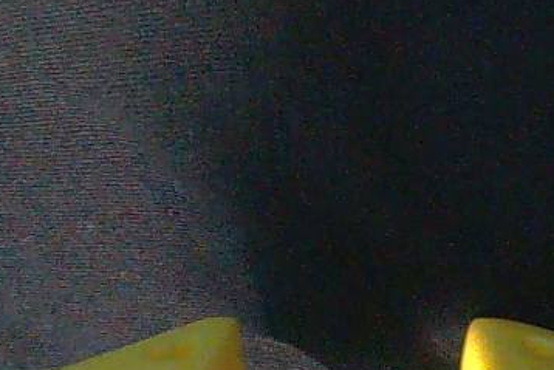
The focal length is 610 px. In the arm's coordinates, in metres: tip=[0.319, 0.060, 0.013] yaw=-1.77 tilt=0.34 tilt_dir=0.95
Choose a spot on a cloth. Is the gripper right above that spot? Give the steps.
Cloth: pixel (85, 132)
Where the gripper would land: (366, 332)
Offset right in the picture: about -0.050 m
Offset up in the picture: about 0.029 m
Picture right, in the arm's axes = (cos(yaw), sin(yaw)) = (cos(-1.77), sin(-1.77)) = (-0.198, -0.980)
Picture up, in the arm's axes = (-sin(yaw), cos(yaw)) = (0.980, -0.198)
Move = offset right * picture right + offset up * picture up = -0.050 * (-0.198, -0.980) + 0.029 * (0.980, -0.198) = (0.038, 0.043) m
Target = tip + move = (0.319, 0.060) + (0.038, 0.043) = (0.357, 0.103) m
Distance to move = sqrt(0.038^2 + 0.043^2) = 0.057 m
Lined up (within 0.02 m)? 0.057 >= 0.02, so no
